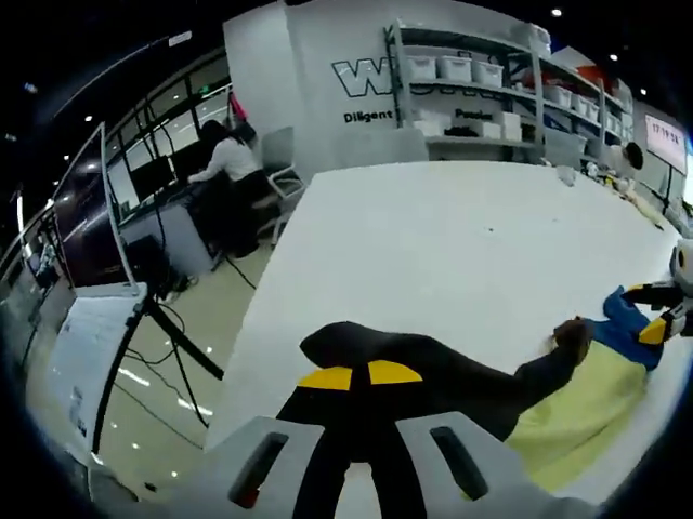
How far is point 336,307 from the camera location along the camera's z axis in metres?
0.335

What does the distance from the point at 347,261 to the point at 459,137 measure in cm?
193.2

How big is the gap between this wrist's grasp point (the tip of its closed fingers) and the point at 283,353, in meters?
0.196

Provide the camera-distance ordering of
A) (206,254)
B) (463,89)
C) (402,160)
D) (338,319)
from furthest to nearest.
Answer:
(463,89)
(206,254)
(402,160)
(338,319)

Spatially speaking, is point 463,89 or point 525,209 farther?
point 463,89

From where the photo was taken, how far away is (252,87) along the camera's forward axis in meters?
1.685

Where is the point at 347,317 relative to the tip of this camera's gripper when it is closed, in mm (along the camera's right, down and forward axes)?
(-4, 32, 192)

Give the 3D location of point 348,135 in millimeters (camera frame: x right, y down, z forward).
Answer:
(-15, -569, 954)

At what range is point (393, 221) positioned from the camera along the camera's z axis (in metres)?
0.515

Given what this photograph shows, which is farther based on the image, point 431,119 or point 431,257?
point 431,119

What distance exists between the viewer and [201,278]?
1782 mm

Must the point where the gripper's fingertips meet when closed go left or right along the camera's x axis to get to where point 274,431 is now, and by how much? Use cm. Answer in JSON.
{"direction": "left", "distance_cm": 2.1}

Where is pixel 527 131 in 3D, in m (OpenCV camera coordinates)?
(2.183, -1.579, 1.870)

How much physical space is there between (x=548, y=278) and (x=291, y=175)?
1.861 m

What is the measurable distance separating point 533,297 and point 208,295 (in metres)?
1.961

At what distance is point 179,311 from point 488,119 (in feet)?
12.554

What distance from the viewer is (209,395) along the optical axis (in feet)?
3.072

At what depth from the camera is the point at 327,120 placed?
2.169m

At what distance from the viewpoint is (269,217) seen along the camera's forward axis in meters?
1.939

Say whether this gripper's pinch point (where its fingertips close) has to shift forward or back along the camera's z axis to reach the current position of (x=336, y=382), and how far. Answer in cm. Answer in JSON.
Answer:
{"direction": "back", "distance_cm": 4.0}

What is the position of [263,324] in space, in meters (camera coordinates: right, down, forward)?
(-0.134, 0.101, 0.324)

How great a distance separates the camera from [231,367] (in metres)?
0.265

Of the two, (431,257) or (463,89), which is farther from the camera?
(463,89)

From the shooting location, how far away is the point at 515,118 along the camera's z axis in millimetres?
1576

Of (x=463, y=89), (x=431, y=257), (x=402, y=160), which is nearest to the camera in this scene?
(x=431, y=257)

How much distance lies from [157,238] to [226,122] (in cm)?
129.9

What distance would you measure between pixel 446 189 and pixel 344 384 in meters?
0.668
